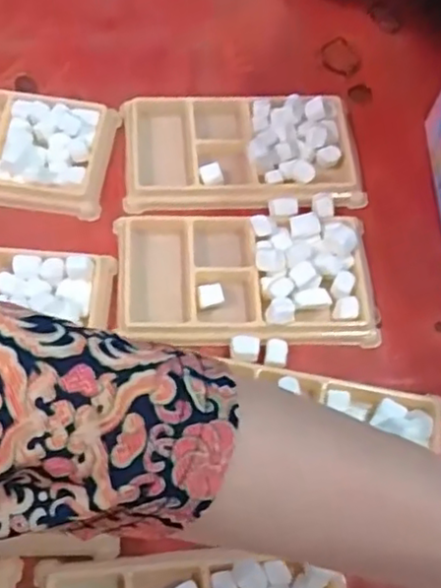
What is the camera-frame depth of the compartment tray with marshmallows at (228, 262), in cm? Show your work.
Edges: (117, 280), (371, 282)
Real span across the line of sight: about 13.5 cm
Span in the image = sqrt((371 - 117)^2 + (282 - 280)^2) = 254 px
Focal length: about 640 px
Distance = focal length * real span / span in the image = 640 * 13.5 / 254 = 34.0 cm
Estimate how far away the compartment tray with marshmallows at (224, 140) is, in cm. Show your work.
Edges: (125, 156), (356, 151)
Real span across the line of sight: about 13.4 cm
Span in the image = sqrt((356 - 125)^2 + (156 - 151)^2) = 231 px
Distance = focal length * real span / span in the image = 640 * 13.4 / 231 = 37.1 cm
